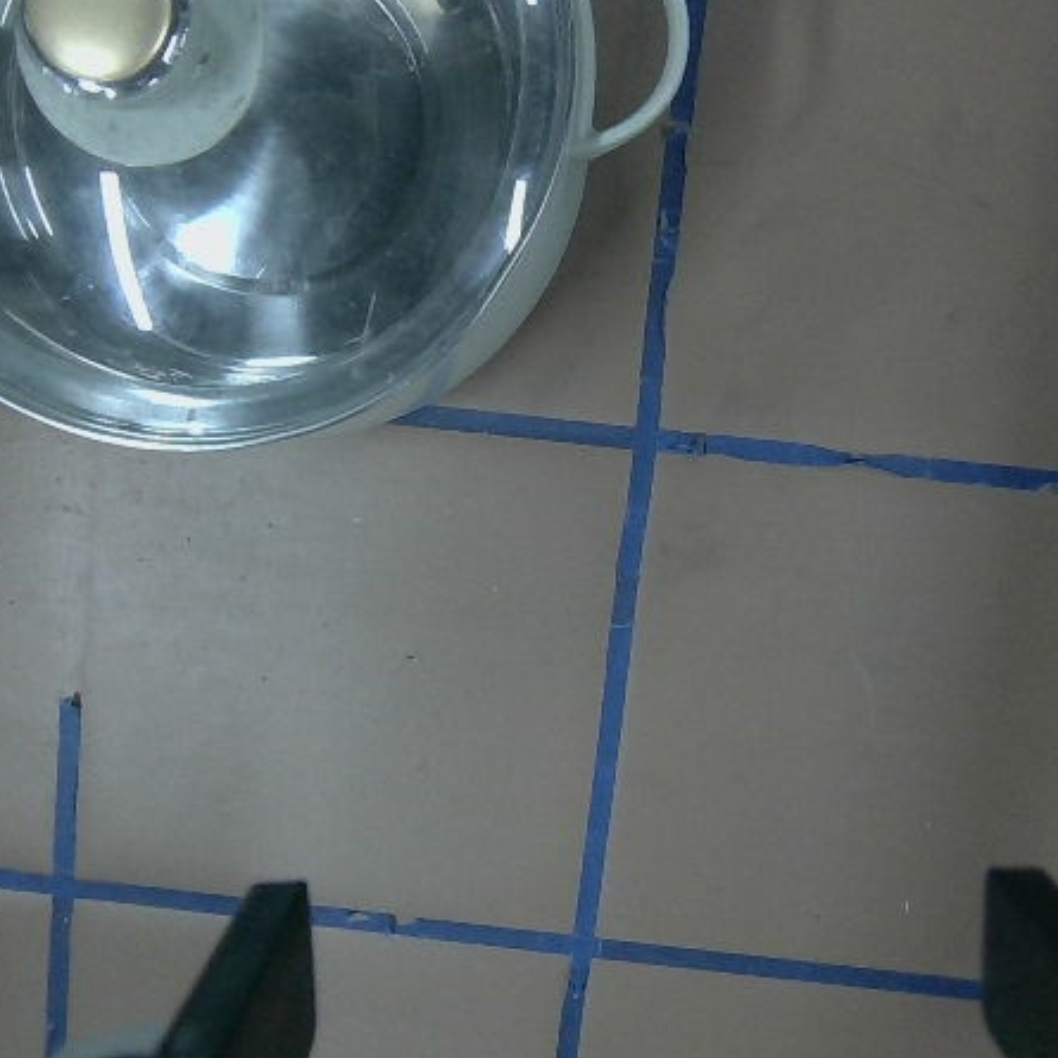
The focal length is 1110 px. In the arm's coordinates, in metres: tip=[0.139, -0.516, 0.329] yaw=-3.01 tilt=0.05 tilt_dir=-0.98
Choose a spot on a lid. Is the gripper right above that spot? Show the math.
Lid: pixel (255, 167)
Going straight down, the gripper lands at: (606, 582)
Error right in the picture ≈ -0.134 m
Error up in the picture ≈ 0.173 m
Picture right, in the arm's axes = (cos(yaw), sin(yaw)) = (cos(-3.01), sin(-3.01)) = (-0.991, -0.131)
Picture up, in the arm's axes = (-sin(yaw), cos(yaw)) = (0.131, -0.991)
Move = error right × picture right + error up × picture up = -0.134 × (-0.991, -0.131) + 0.173 × (0.131, -0.991) = (0.155, -0.154) m
Goal = tip + move = (0.139, -0.516) + (0.155, -0.154) = (0.294, -0.670) m
Length of the move = √(0.155² + (-0.154)²) = 0.218 m
Lined up (within 0.02 m)? 0.218 ≥ 0.02, so no
